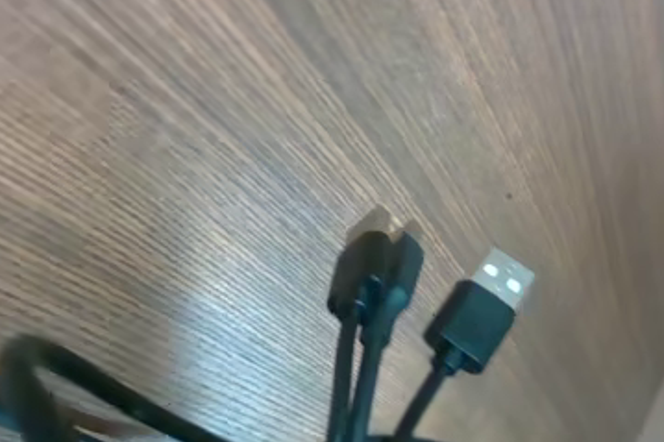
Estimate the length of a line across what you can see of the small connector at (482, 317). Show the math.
True size ~ 1.7 cm
Edge pixels: (450, 296), (506, 333)
Size in pixels = sqrt((506 - 450)**2 + (333 - 296)**2) = 67 px
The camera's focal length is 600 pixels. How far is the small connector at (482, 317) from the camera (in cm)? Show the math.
Distance from the camera = focal length * true size / size in pixels = 600 * 1.7 / 67 = 15.2 cm
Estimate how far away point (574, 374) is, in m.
0.504
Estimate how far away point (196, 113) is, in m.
0.184
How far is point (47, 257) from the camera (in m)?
0.166
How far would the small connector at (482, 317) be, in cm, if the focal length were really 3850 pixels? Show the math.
Distance from the camera = focal length * true size / size in pixels = 3850 * 1.7 / 67 = 97.7 cm
